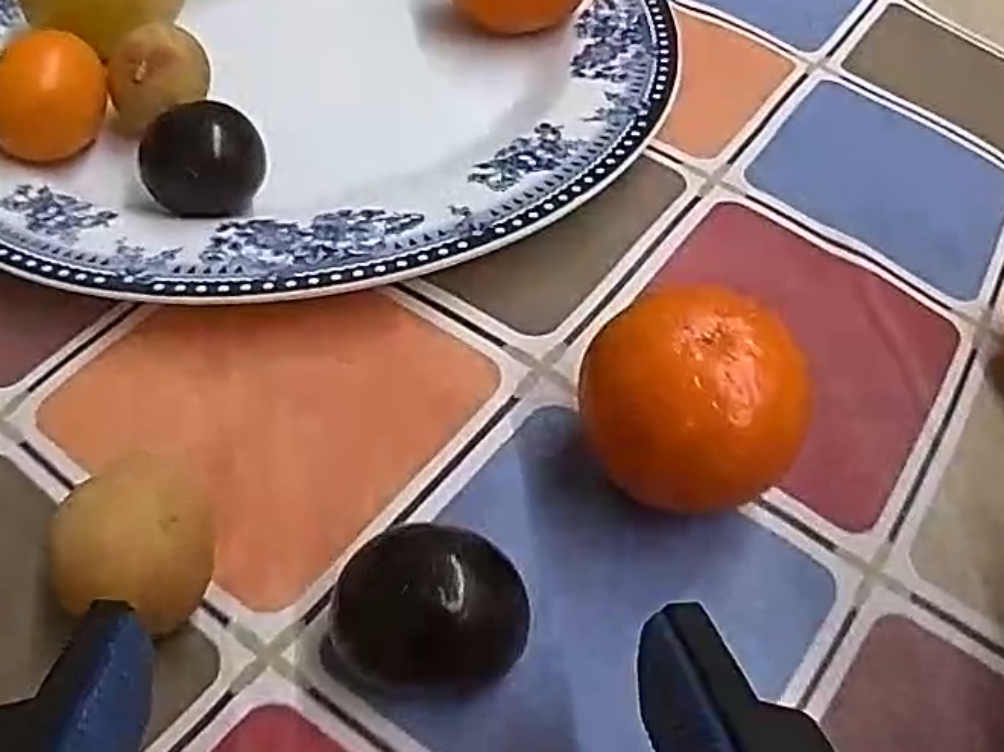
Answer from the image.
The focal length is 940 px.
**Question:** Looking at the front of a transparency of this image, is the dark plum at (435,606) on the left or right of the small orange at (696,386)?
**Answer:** Left

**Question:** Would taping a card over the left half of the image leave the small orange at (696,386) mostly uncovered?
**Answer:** Yes

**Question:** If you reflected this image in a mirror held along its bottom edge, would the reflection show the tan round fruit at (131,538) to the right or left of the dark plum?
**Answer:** Left

